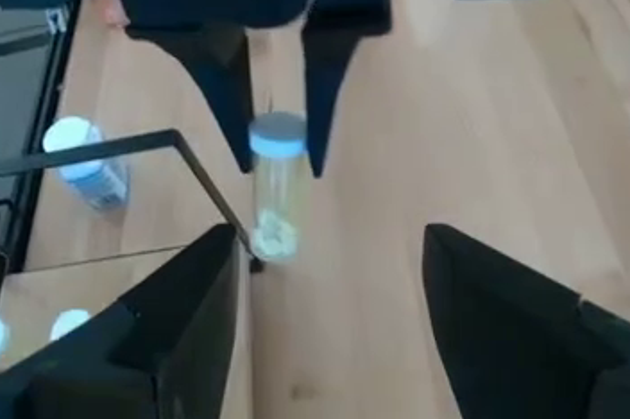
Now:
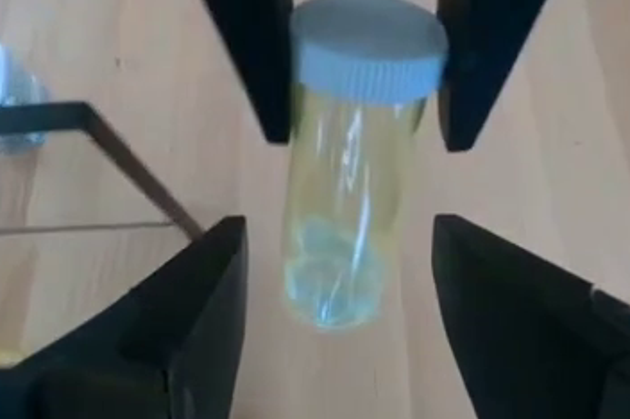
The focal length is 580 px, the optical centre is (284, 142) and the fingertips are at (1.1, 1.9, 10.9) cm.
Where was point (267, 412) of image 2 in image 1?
[317, 380]
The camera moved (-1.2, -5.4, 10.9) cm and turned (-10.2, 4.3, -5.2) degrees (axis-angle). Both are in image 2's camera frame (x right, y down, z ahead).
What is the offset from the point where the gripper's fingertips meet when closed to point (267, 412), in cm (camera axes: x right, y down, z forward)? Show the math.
In image 1: (317, 380)
Lens distortion: small
Without the rotation = (317, 380) rotated by (10.2, -4.3, 5.2) degrees = (257, 266)
Disparity in y = 266 - 412 = -146 px
Pixels from centre = 266 - 142 = 124 px
Depth = (focal length * move down - pixels from centre * move ahead) / disparity = (580 * (-5.4) - 124 * 10.9) / (-146) = (-3132 - 1351.6) / (-146) = -4483.6 / (-146) = 30.7 cm
Right of the camera = (x - centre x) * depth / focal length = (267 - 284) * 30.7 / 580 = -0.9 cm
Down from the camera = (y - centre y) * depth / focal length = (412 - 142) * 30.7 / 580 = 14.3 cm
From the fingertips = (right, down, depth) - fingertips = (-0.9, 14.3, 30.7) - (1.1, 1.9, 10.9) = (-2.0, 12.4, 19.8) cm
Between the fingers? no
